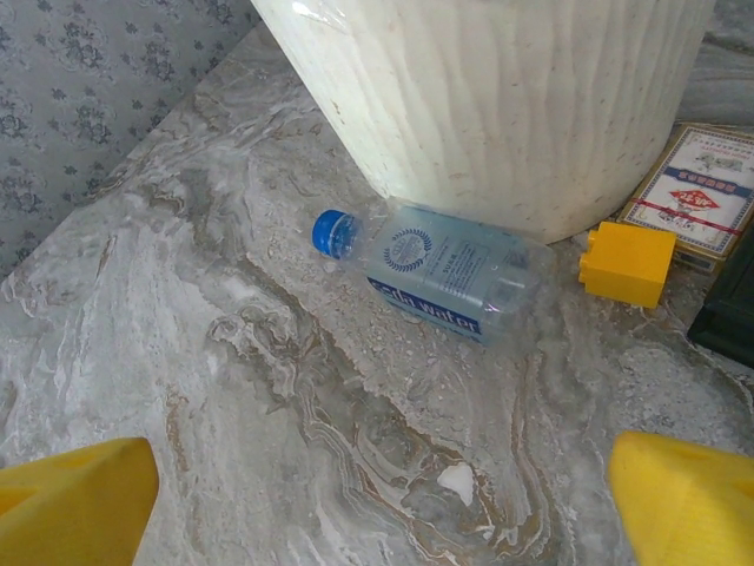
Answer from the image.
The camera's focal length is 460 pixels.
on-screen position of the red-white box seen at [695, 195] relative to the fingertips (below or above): above
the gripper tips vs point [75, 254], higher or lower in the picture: lower
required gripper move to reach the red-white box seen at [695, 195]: 7.2 inches right, 0.2 inches up, 7.5 inches forward
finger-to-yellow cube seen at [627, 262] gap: 8.1 inches
